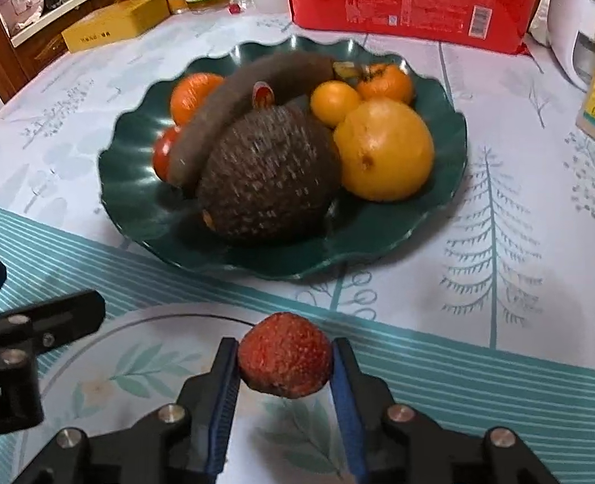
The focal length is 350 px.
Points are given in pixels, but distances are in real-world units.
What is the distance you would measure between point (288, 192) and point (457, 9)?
1.073 feet

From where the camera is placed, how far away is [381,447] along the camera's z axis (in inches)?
2.75

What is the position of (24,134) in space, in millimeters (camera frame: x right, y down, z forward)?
(-323, -133, 305)

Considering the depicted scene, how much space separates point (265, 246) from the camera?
6.40 inches

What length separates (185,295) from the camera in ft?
0.556

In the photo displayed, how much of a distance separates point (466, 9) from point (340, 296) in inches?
13.61

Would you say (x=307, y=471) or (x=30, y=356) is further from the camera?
(x=307, y=471)

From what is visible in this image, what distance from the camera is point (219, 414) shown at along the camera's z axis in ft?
0.264

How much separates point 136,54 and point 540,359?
51.6 cm

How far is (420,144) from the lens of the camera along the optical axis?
155 millimetres

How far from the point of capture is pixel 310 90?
0.213 m

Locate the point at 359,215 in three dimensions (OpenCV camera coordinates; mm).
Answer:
(32, -14, 178)

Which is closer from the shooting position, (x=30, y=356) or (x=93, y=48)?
(x=30, y=356)

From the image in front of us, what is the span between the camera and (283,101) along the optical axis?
0.667 feet

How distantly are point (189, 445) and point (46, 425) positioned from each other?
13.1 cm

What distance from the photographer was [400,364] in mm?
142
